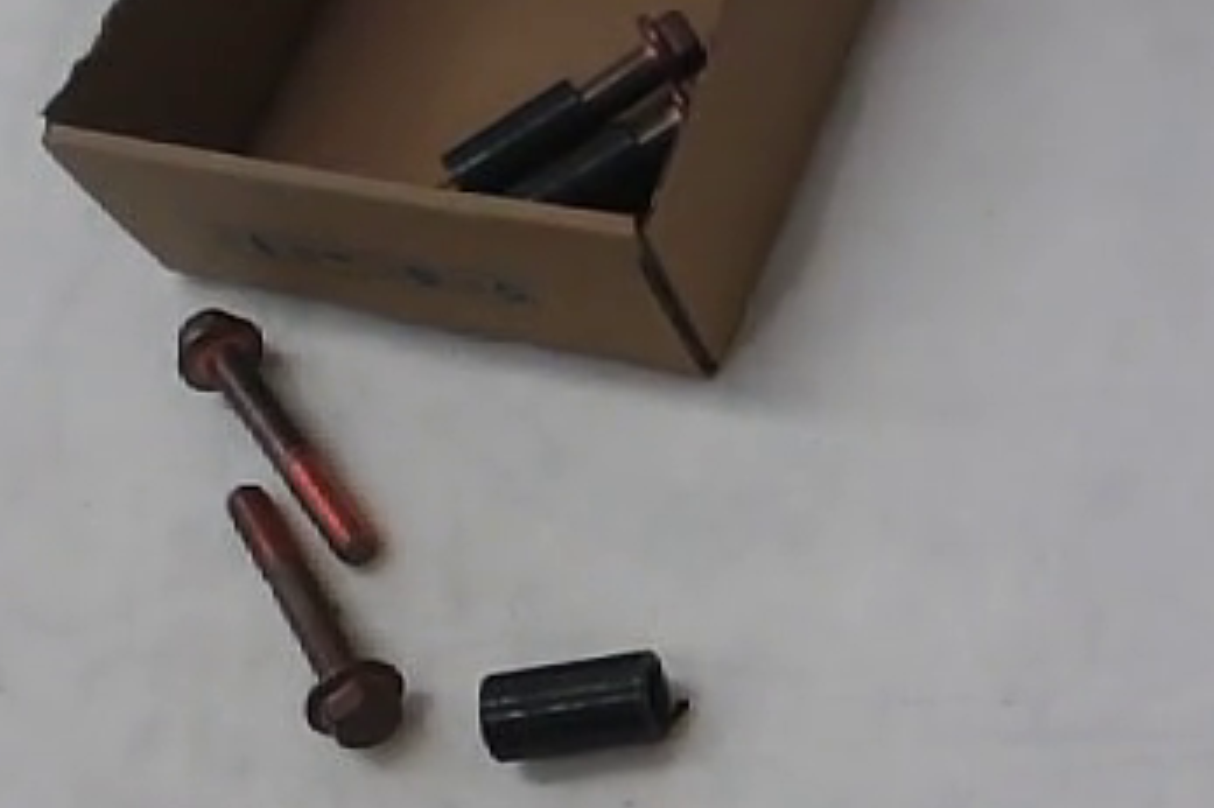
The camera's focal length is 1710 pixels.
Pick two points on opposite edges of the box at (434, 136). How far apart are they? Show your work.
Physical size: about 16.3 cm
Edge pixels: (47, 136), (813, 136)
Apparent size = 813 - 47 = 766 px
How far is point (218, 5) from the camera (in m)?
0.403
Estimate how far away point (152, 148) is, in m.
0.358
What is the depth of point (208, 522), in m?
0.388
